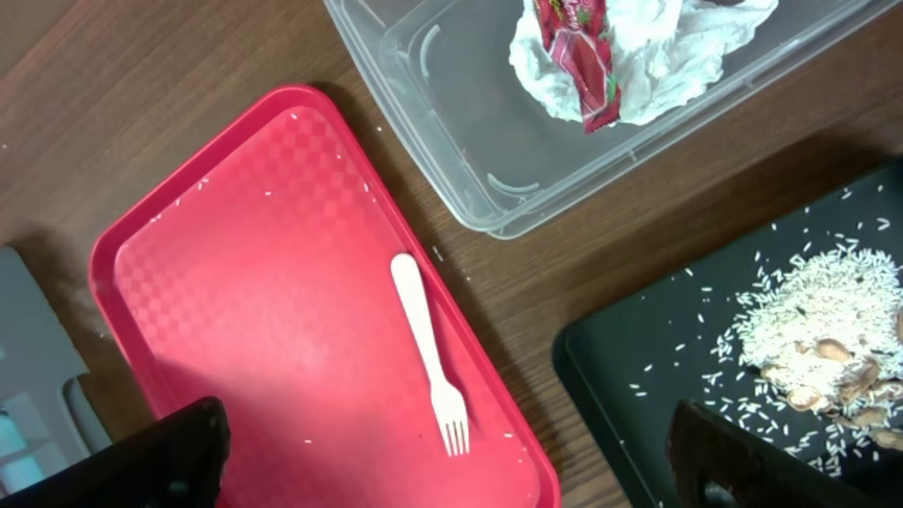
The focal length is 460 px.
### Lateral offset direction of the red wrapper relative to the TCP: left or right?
Right.

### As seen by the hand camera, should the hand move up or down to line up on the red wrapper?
Up.

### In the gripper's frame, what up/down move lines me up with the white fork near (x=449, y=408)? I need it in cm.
Down: 18.8 centimeters.

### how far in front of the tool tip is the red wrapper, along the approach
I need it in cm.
25.5 centimeters.

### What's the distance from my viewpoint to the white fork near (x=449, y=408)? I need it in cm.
35.7 centimeters.

